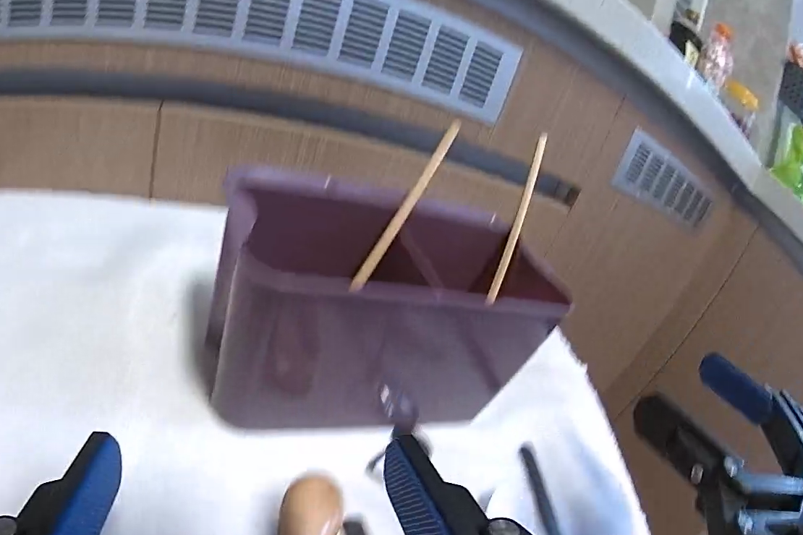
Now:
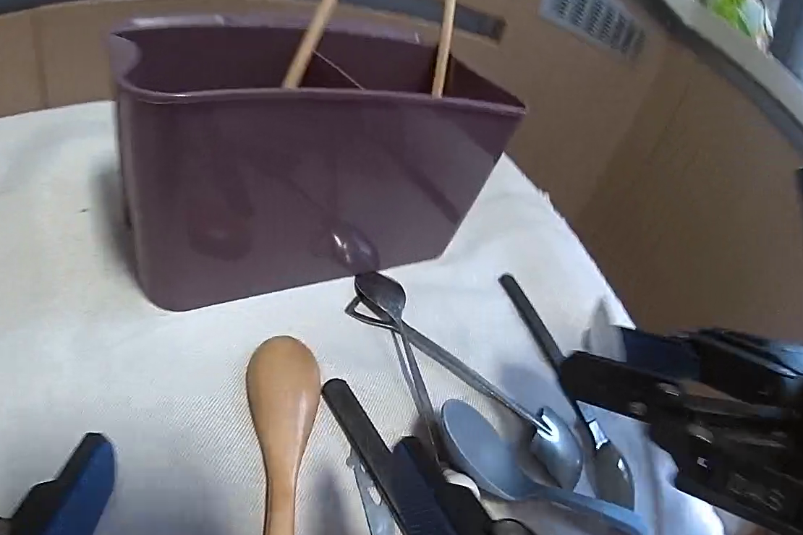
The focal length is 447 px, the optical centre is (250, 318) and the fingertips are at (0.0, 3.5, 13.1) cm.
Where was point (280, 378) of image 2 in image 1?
[309, 508]
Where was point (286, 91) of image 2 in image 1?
[367, 284]
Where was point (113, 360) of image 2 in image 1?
[174, 463]
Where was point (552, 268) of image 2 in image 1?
[569, 443]
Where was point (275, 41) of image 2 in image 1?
[368, 217]
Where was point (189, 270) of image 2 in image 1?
[257, 397]
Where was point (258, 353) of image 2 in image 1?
[296, 484]
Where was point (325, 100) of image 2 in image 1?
[400, 303]
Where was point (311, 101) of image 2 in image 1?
[386, 301]
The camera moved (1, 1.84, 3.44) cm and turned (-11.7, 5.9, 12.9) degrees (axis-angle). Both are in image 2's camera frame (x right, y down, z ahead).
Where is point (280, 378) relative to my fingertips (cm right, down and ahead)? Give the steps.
Same point in image 1: (309, 508)
Lens distortion: too large to triangulate
Estimated depth ≈ 17.1 cm
Right of the camera = (x - centre x) · depth / focal length = (280 - 250) · 17.1 / 447 = 1.1 cm
Down from the camera = (y - centre y) · depth / focal length = (378 - 318) · 17.1 / 447 = 2.3 cm
From the fingertips = (right, down, depth) - fingertips = (1.1, 2.3, 17.1) - (0.0, 3.5, 13.1) = (1.1, -1.2, 4.0) cm
Is that point where the fingertips would close? no
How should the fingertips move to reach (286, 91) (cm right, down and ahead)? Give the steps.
Same point in image 1: (367, 284)
Lens distortion: too large to triangulate
Estimated depth ≈ 12.4 cm
Right of the camera ≈ 1.1 cm
Down from the camera ≈ -7.0 cm
From the fingertips = (right, down, depth) - fingertips = (1.1, -7.0, 12.4) - (0.0, 3.5, 13.1) = (1.1, -10.5, -0.7) cm
Is that point where the fingertips would close? no
